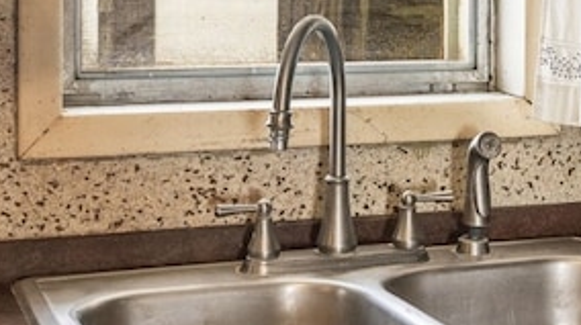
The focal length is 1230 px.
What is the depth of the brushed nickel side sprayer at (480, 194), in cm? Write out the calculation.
Opposite edges: (485, 131), (471, 257)
Real size ≈ 18.9 cm
Size in pixels = √((485 - 471)² + (257 - 131)²) = 127 px
Distance from the camera = focal length · real size / size in pixels = 1230 · 18.9 / 127 = 183.0 cm
